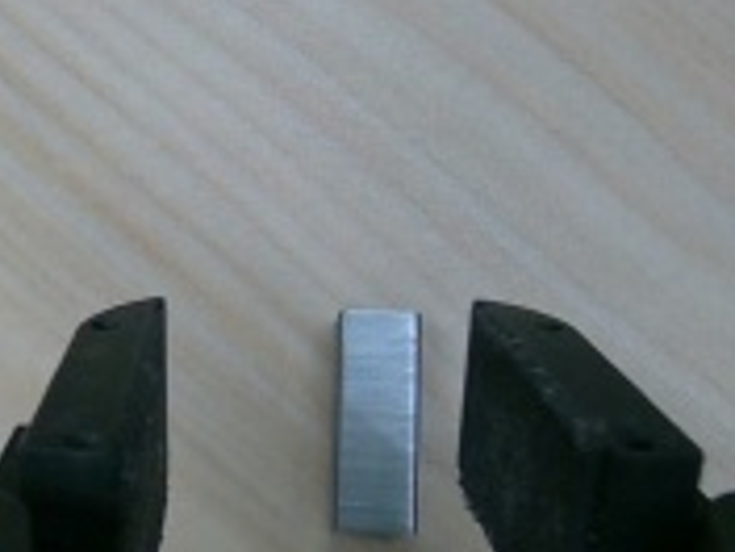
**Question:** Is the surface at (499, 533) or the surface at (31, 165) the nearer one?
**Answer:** It looks like the surface at (499, 533) is nearer.

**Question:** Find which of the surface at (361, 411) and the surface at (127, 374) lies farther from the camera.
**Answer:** That's the surface at (361, 411).

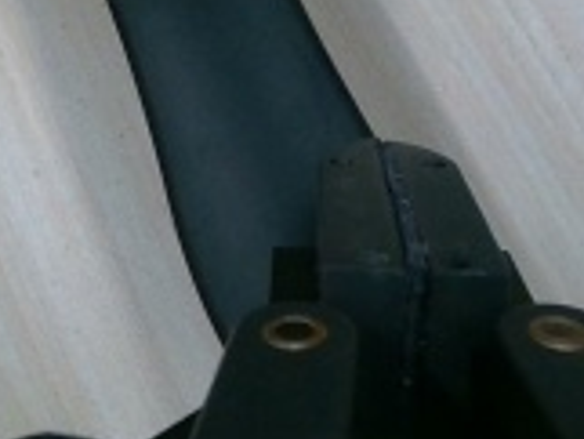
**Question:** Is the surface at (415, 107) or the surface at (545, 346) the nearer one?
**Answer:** It looks like the surface at (545, 346) is nearer.

